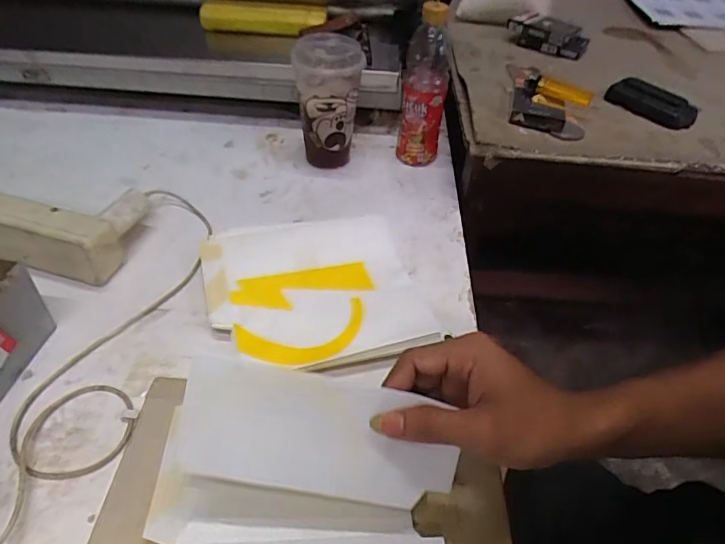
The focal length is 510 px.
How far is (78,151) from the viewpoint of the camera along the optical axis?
683mm

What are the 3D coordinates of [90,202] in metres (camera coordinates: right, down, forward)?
(-0.337, -0.086, 0.629)

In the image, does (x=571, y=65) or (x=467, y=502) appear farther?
(x=571, y=65)

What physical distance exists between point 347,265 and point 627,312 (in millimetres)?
1198

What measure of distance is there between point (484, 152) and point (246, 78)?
36.3cm

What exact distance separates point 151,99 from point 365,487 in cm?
67.9

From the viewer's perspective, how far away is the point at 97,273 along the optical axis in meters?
0.497

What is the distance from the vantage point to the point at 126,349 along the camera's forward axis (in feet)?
1.481

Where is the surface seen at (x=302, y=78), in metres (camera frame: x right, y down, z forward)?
(-0.073, -0.234, 0.617)

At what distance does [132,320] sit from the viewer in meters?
0.481

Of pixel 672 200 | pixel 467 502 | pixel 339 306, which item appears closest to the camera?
pixel 467 502

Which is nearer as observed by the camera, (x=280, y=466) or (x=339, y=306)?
(x=280, y=466)

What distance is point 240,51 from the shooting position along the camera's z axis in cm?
80.4

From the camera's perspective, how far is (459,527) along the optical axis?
349 mm

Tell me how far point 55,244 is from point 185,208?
6.18 inches

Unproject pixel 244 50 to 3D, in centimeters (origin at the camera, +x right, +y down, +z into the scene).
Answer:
(-18.6, -34.9, 80.0)

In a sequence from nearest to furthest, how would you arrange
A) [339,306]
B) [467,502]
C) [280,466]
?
1. [280,466]
2. [467,502]
3. [339,306]

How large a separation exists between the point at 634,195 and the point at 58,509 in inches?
26.11

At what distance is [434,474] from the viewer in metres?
0.320

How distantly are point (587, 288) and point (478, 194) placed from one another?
2.120ft

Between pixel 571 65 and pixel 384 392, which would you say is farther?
pixel 571 65

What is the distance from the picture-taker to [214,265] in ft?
1.639

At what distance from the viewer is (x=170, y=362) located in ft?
1.447
